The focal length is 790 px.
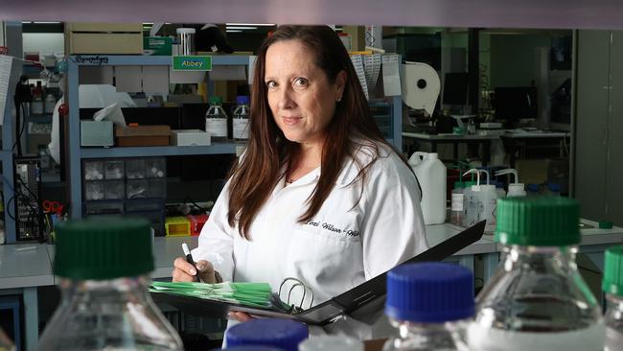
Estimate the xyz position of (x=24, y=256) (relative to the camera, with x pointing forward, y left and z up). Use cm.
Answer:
(319, 116, -33)

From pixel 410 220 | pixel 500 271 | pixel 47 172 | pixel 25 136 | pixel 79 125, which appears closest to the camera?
pixel 500 271

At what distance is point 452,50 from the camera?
1069 cm

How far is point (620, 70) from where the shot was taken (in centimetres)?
636

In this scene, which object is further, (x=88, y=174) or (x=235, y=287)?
(x=88, y=174)

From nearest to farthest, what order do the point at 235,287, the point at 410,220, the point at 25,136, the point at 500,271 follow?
1. the point at 500,271
2. the point at 235,287
3. the point at 410,220
4. the point at 25,136

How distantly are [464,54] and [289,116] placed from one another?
9.15m

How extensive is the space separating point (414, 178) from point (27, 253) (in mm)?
1941

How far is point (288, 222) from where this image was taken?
6.22 feet

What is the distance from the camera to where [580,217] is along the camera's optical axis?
0.55 metres

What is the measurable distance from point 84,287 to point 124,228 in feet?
0.19

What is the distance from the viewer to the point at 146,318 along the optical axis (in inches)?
20.7

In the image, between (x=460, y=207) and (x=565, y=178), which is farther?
(x=565, y=178)

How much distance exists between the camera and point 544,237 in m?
0.52

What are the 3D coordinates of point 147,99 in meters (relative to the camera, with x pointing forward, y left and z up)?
(7.76, 1.62, 0.75)

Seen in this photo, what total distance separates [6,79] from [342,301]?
8.32ft

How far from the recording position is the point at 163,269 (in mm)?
2980

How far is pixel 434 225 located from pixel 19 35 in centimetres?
247

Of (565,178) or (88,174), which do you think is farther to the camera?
(565,178)

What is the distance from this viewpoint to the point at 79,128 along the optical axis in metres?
3.47

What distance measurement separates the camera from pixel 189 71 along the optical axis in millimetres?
3705

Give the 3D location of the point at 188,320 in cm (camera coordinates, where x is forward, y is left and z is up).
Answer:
(374, 58, -69)

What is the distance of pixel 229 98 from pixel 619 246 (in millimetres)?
8441
